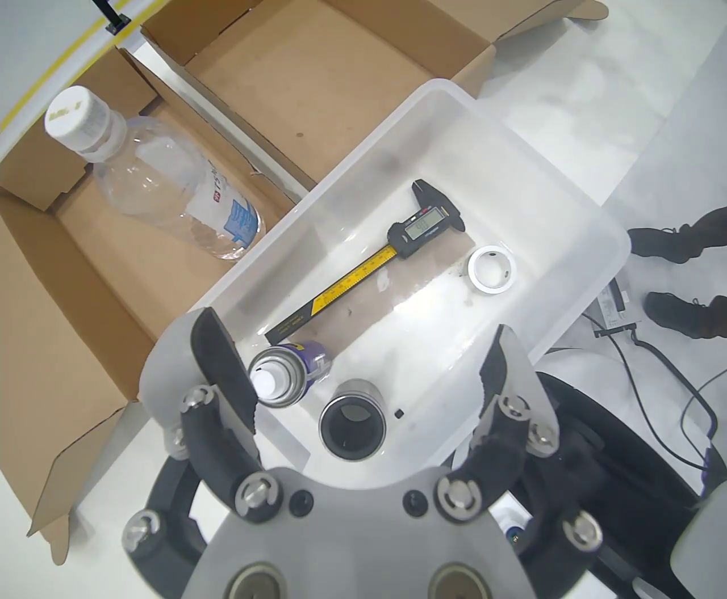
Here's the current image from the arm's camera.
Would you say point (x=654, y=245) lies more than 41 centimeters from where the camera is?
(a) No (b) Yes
(b)
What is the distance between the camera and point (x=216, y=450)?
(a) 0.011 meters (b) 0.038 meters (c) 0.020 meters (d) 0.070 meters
(d)
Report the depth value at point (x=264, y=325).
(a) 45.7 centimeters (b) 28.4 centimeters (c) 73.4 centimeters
(b)
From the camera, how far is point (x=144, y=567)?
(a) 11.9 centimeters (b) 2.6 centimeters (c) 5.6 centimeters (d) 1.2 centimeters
(c)
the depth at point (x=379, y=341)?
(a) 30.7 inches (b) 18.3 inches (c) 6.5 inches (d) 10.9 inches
(d)
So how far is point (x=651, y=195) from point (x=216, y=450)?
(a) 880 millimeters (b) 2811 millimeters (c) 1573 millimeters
(c)
